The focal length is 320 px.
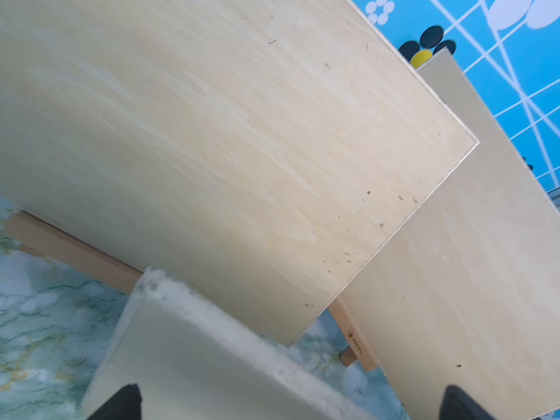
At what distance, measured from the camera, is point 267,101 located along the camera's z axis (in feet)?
0.890

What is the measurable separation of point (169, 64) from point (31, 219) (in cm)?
18.2

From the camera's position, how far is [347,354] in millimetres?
500

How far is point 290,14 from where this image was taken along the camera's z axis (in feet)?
0.822

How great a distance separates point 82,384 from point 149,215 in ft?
0.534

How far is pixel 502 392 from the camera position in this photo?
0.423m

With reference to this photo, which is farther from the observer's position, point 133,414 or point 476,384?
point 476,384

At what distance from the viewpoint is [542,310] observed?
0.410m

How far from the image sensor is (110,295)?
35.4 cm

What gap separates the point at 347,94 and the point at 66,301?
1.083 feet

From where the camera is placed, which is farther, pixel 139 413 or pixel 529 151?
pixel 529 151

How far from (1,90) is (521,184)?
0.551 m

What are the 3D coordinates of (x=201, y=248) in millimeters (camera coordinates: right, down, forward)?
(-77, 36, 322)

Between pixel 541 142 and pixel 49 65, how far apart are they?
2.590ft

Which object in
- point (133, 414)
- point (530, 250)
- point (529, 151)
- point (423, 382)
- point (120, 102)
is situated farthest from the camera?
point (529, 151)

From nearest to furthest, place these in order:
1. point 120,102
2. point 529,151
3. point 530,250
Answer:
point 120,102
point 530,250
point 529,151

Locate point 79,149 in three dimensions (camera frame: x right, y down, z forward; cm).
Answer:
(-16.9, -4.8, 27.8)

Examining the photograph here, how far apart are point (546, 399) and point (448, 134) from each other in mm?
372

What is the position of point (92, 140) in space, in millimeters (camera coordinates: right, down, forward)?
(-157, -55, 276)

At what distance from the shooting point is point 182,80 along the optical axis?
10.38 inches

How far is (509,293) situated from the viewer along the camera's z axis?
0.422 meters

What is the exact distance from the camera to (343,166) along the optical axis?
0.981 ft

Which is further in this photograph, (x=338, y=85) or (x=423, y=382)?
(x=423, y=382)
